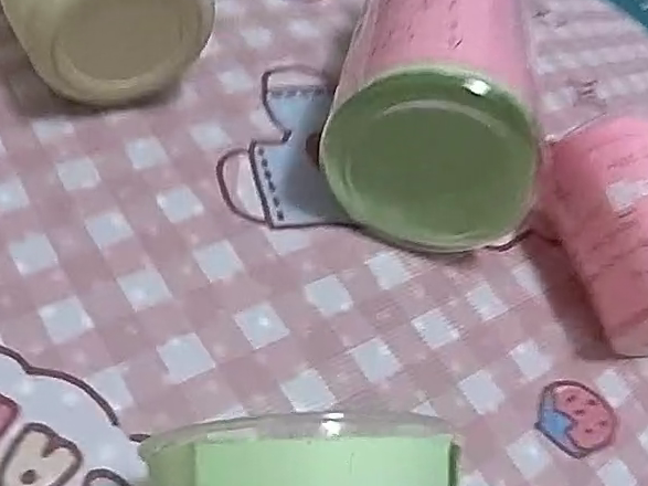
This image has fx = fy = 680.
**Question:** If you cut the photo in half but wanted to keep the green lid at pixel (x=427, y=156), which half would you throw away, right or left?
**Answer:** Left.

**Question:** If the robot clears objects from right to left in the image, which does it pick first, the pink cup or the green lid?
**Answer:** The pink cup.

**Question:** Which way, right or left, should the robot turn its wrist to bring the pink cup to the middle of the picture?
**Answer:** Right.

